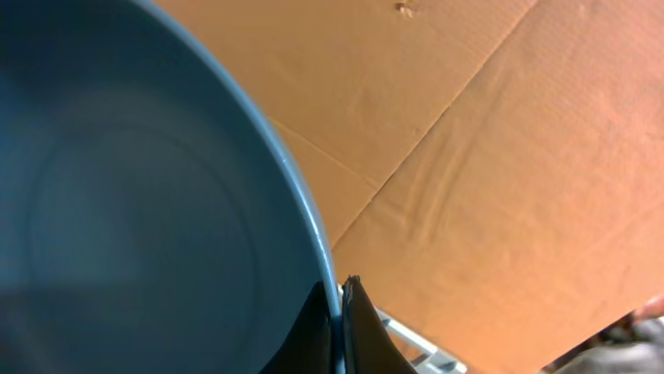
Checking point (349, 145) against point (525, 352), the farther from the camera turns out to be point (525, 352).
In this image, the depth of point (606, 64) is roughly 35cm.
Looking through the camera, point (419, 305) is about 54cm away.
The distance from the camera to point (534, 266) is 47cm.
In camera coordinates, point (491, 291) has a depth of 50cm.
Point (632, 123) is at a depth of 37cm.
